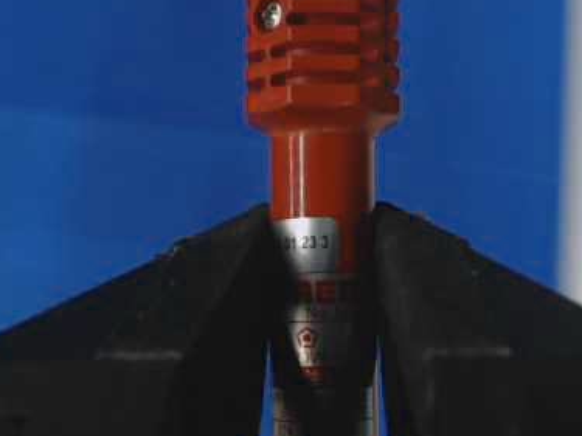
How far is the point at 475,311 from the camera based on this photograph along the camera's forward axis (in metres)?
0.096

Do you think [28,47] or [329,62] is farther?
[28,47]

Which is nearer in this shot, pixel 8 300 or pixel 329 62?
pixel 329 62

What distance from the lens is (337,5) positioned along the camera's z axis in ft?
0.499

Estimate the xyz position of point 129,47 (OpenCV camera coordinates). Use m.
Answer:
(-0.057, -0.060, 0.356)

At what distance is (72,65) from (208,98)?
2.05 inches

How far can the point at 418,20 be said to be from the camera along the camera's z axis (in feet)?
1.126

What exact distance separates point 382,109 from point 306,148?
13mm

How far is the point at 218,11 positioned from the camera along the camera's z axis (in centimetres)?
35.5

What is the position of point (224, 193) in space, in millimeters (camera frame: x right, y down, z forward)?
(-22, -8, 331)

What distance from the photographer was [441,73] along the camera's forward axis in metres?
0.335

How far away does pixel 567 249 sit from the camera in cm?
30.5

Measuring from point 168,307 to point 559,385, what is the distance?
41 millimetres

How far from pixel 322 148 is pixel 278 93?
0.011m

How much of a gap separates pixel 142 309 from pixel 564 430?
45 millimetres

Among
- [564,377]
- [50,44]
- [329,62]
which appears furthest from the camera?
[50,44]

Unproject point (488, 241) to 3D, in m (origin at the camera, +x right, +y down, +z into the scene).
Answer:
(0.062, 0.007, 0.313)

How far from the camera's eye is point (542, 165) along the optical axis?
31.7cm

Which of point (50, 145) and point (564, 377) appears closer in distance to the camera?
point (564, 377)

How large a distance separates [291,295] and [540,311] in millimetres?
61

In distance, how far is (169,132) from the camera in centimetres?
34.2

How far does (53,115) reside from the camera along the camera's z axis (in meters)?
0.351

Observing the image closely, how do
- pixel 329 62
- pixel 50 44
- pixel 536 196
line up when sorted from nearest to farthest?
pixel 329 62, pixel 536 196, pixel 50 44
